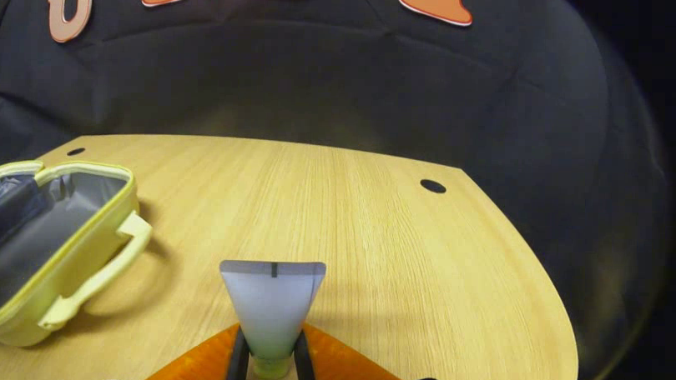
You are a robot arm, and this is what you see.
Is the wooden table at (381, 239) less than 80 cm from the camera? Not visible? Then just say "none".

yes

